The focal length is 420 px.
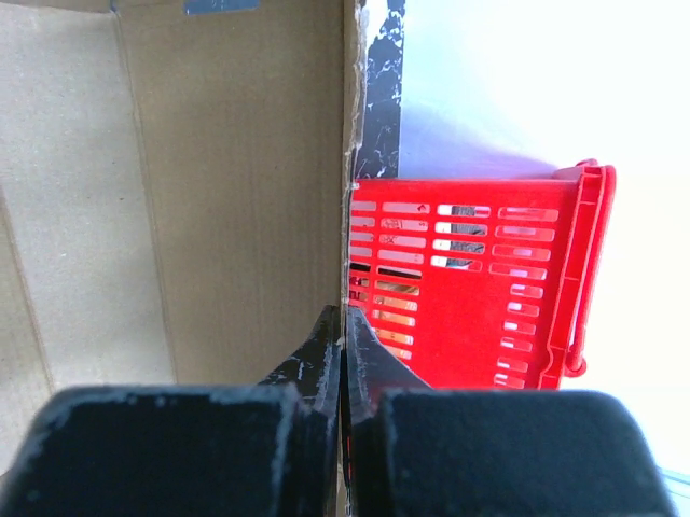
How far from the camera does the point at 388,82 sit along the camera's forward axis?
549 millimetres

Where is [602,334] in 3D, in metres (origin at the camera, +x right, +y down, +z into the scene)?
(0.375, 0.106, 0.622)

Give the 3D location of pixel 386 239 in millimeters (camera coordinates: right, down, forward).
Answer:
(34, -21, 386)

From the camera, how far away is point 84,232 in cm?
18.6

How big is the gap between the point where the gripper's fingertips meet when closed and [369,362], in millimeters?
57

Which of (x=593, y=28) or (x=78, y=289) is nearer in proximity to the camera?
(x=78, y=289)

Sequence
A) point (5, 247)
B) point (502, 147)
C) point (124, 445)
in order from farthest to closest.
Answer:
1. point (502, 147)
2. point (5, 247)
3. point (124, 445)

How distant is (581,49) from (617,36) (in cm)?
3.6

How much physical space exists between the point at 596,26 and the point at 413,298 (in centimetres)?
39.8

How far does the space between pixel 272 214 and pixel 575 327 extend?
25.4 centimetres

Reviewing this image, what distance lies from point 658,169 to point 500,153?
0.616ft

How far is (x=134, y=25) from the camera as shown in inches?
6.97

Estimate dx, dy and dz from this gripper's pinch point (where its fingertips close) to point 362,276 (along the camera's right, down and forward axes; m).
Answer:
(0.015, -0.007, 0.253)

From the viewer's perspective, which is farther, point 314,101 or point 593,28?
point 593,28

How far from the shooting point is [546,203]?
32.0 cm

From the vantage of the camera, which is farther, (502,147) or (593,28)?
(502,147)

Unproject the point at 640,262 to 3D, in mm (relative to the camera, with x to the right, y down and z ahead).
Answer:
(392, -1, 561)

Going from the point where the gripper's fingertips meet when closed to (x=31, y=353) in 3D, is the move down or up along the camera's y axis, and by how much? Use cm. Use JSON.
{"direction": "down", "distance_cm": 1.9}

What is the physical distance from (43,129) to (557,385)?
36.0 centimetres

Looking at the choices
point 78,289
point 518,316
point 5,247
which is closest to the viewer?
point 5,247

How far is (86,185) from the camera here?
0.183 meters

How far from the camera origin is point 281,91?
17.2 centimetres

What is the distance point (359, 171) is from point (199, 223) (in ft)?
1.076

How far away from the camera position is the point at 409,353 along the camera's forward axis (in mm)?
395

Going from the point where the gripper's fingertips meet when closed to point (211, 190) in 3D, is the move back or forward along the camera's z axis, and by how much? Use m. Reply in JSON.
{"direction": "forward", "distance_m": 0.044}

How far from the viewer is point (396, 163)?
25.32 inches

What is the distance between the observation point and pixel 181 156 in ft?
0.630
